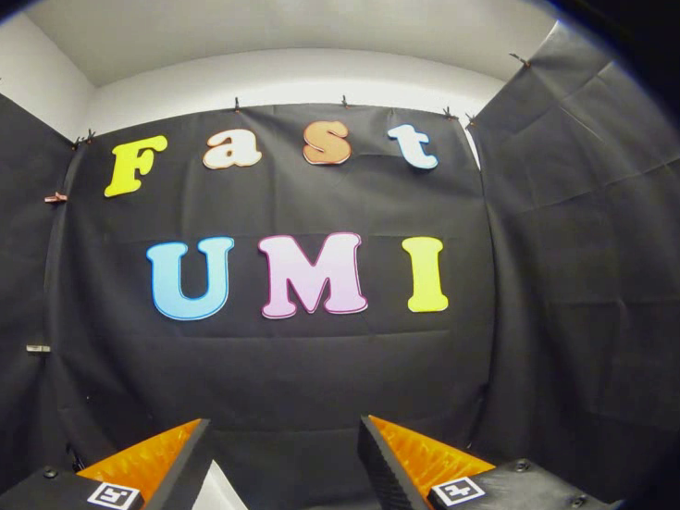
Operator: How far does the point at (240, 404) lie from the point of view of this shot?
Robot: 0.829 metres
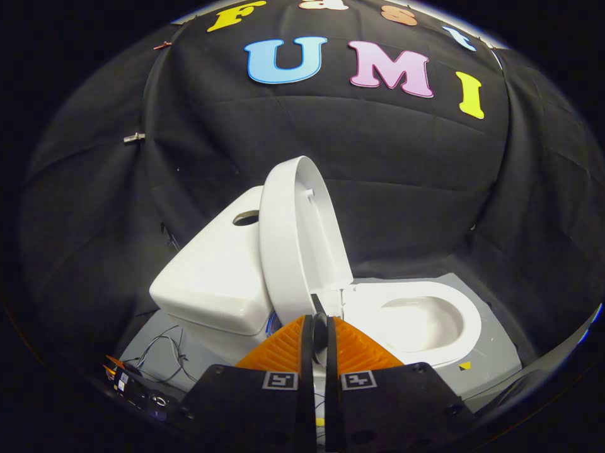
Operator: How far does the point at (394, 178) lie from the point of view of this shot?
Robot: 0.768 metres
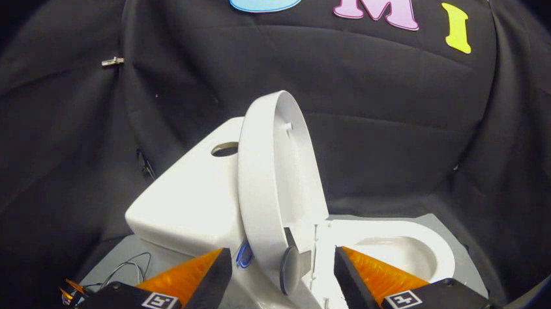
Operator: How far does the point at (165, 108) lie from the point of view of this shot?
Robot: 0.836 metres
